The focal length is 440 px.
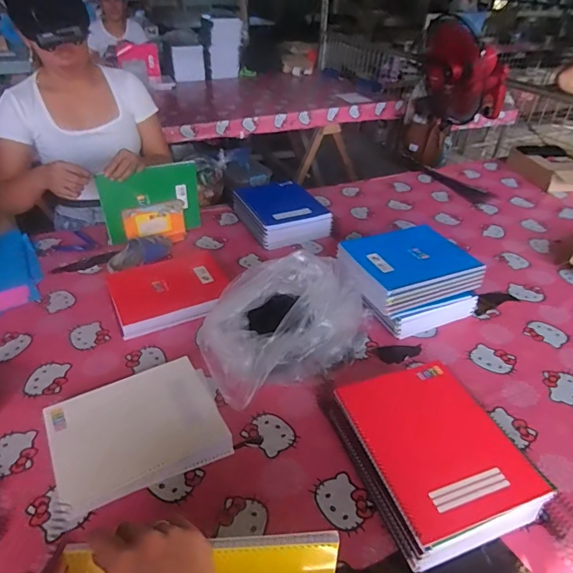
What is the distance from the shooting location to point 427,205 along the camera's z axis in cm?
149.5

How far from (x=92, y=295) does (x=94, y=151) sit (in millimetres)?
482

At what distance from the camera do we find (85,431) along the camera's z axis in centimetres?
72.0

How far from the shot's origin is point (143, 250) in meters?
1.17

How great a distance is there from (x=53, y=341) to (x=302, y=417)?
0.56 meters

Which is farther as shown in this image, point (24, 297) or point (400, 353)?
point (24, 297)

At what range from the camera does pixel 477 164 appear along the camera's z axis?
179.7 cm

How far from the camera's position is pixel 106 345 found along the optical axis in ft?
3.02

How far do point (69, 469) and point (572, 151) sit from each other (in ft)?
7.17

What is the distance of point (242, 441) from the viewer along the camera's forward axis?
0.73m

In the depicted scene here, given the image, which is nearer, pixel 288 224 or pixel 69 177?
pixel 69 177

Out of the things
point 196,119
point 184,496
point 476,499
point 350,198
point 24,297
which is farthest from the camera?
point 196,119

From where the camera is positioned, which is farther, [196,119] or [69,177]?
[196,119]

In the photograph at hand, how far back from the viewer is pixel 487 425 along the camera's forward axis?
0.64m

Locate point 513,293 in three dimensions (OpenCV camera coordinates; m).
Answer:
(0.560, 0.018, 1.084)

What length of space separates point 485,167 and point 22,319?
1698 millimetres

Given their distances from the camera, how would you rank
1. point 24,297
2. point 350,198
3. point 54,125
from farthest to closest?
1. point 350,198
2. point 54,125
3. point 24,297

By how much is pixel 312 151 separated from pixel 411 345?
2.17 metres

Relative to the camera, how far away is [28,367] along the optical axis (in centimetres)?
86.6

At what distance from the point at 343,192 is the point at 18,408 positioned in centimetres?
117.2

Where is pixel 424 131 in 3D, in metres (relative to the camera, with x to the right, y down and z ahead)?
(0.794, -0.892, 2.522)

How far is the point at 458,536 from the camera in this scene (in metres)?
0.55

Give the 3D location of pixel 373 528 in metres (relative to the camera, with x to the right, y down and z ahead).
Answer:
(0.123, 0.343, 0.623)
